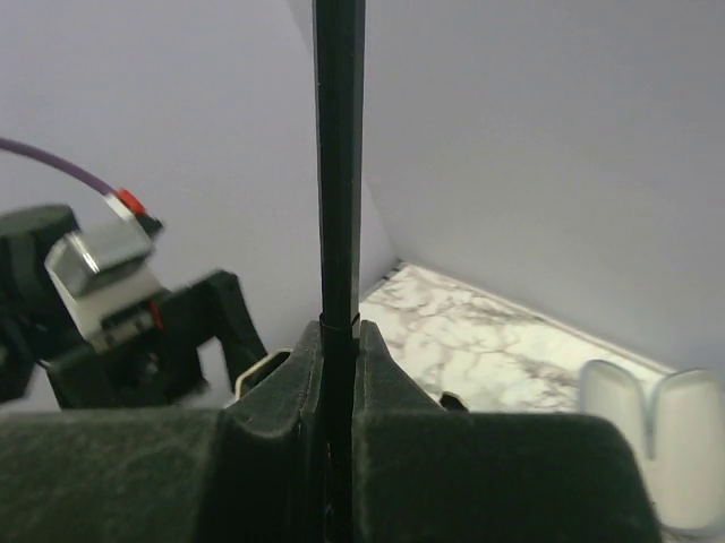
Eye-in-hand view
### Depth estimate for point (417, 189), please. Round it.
roughly 76 centimeters

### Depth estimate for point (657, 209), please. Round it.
roughly 44 centimeters

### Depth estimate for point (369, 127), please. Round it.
roughly 76 centimeters

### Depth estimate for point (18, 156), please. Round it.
roughly 56 centimeters

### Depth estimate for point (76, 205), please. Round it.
roughly 61 centimeters

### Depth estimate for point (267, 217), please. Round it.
roughly 79 centimeters

